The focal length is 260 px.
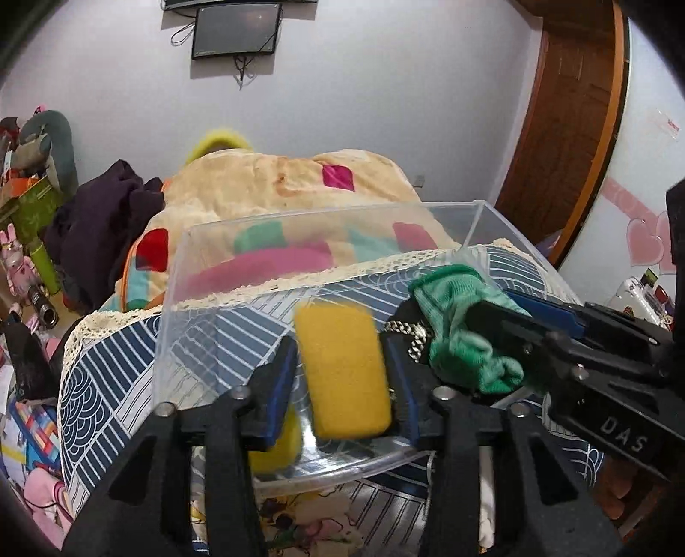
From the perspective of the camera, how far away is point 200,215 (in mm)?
457

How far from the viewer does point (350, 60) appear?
39.52 inches

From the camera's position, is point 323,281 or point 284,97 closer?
point 323,281

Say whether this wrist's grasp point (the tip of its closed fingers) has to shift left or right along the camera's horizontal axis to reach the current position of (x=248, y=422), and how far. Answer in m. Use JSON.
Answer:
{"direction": "left", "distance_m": 0.028}

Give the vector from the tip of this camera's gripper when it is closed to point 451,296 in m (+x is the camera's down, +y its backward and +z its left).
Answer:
(-0.024, -0.006, -0.060)

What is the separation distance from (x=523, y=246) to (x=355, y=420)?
0.595 feet

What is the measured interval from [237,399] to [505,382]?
0.104m

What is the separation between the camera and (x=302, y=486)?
66 millimetres

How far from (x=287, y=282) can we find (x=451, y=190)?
6.424 feet

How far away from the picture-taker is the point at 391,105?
124.4cm

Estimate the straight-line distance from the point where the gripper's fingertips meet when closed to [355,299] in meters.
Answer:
0.086

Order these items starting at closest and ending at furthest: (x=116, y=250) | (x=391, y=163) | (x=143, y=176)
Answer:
(x=116, y=250) < (x=391, y=163) < (x=143, y=176)

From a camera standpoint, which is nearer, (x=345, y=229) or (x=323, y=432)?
(x=323, y=432)

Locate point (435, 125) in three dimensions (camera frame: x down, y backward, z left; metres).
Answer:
(-0.972, -1.407, -0.591)

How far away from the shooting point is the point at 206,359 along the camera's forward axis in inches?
5.68

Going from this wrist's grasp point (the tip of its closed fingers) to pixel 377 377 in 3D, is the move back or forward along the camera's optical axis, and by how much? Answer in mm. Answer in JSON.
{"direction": "back", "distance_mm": 30}

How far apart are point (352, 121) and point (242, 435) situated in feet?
4.917

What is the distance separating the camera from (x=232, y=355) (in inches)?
6.66

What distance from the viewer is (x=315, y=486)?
0.067 meters

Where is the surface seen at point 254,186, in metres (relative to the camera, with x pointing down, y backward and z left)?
(-0.200, -0.534, 0.194)

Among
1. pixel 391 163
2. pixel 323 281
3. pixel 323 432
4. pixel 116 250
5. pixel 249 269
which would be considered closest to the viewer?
pixel 323 432

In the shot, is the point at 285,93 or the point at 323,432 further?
the point at 285,93

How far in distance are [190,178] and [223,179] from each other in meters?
0.098

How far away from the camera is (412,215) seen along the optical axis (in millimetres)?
204

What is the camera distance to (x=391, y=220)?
0.202 metres

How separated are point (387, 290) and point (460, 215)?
96mm

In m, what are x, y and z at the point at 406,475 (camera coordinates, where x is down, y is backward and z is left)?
(0.116, -0.119, -0.037)
